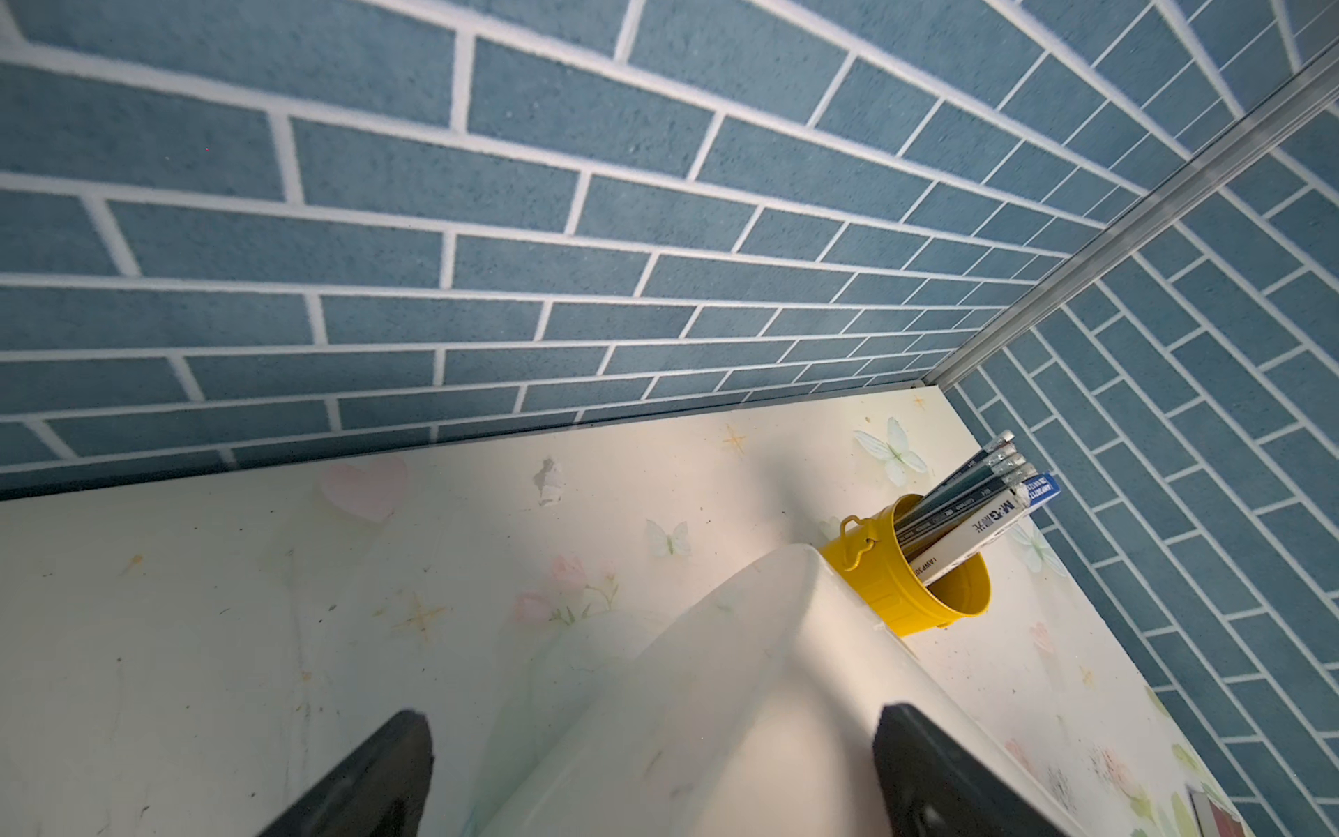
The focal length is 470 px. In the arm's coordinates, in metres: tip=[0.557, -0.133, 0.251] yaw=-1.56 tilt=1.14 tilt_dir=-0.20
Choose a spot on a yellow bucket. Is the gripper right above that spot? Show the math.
Yellow bucket: pixel (867, 559)
Spot straight below the gripper: (489, 777)
Gap right in the image ≈ 0.249 m
Gap up in the image ≈ 0.132 m
Image right, in the arm's axes = (cos(yaw), sin(yaw)) = (cos(-1.56), sin(-1.56)) = (0.011, -1.000)
Image up, in the arm's axes = (-sin(yaw), cos(yaw)) = (1.000, 0.011)
Move = gap right × image right + gap up × image up = 0.249 × (0.011, -1.000) + 0.132 × (1.000, 0.011) = (0.135, -0.248) m
New position = tip + move = (0.557, -0.133) + (0.135, -0.248) = (0.692, -0.381) m
Length of the move = √(0.135² + (-0.248)²) = 0.282 m
Lined up (within 0.02 m)? 0.282 ≥ 0.02, so no
